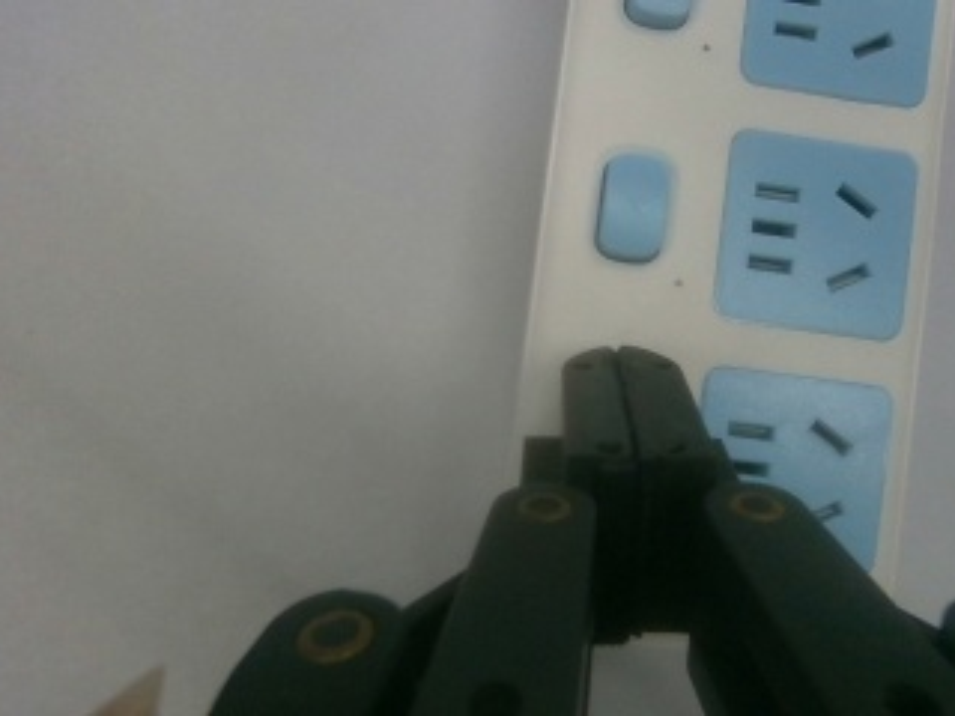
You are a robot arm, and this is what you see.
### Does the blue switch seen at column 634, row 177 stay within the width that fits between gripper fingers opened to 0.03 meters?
yes

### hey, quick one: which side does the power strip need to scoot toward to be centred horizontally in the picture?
left

